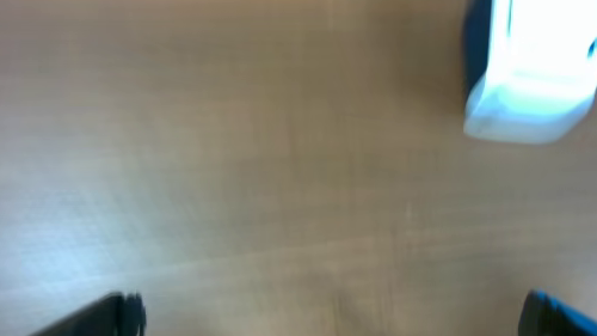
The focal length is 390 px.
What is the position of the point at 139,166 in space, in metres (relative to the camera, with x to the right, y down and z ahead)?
(-0.114, -0.001, 0.286)

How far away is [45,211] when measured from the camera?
0.894 feet

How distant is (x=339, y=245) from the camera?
275 millimetres

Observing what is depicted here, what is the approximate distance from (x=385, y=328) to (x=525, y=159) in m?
0.180

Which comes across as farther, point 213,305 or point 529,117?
point 529,117

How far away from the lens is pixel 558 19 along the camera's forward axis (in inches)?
10.39

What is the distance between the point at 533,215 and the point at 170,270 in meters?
0.274

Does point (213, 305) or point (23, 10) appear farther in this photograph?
point (23, 10)

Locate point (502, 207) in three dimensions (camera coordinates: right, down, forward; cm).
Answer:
(16.0, 3.1, 29.1)

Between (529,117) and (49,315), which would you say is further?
(529,117)

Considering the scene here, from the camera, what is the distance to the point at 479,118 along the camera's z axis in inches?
12.39

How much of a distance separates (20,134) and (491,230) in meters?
0.352

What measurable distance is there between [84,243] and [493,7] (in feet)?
1.070

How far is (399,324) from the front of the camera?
259mm

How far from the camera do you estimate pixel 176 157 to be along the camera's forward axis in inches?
11.43

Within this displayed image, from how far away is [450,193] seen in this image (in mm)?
293

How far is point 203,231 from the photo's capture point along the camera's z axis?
0.274 meters

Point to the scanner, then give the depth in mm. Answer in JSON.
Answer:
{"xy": [537, 52], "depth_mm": 262}
